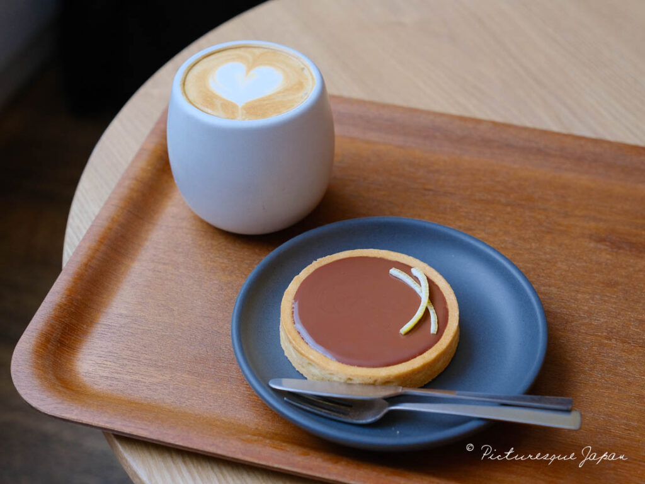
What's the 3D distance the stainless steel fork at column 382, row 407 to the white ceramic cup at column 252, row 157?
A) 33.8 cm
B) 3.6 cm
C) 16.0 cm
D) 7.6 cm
C
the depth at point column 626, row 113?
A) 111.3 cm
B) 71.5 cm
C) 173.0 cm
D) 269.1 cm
B
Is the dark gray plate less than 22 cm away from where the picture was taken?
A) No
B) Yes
A
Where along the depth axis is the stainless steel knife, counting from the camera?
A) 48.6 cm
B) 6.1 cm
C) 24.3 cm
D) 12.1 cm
A
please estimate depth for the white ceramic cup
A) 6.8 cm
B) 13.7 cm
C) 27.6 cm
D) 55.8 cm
D
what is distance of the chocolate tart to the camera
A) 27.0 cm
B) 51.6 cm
B
